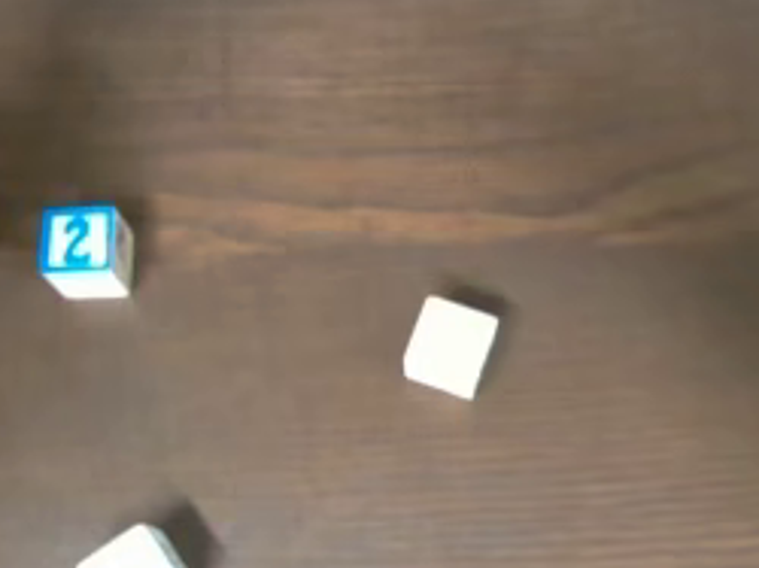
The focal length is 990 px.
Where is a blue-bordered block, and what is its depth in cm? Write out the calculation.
Location: (86, 232)
Endpoints: (86, 205), (86, 299)
Size in the image = 299 - 205 = 94 px
Physical size ≈ 4.0 cm
Distance from the camera = focal length * physical size / size in the image = 990 * 4.0 / 94 = 42.1 cm
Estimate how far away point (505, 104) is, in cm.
46.5
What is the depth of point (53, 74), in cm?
45.9
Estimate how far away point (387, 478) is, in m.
0.42
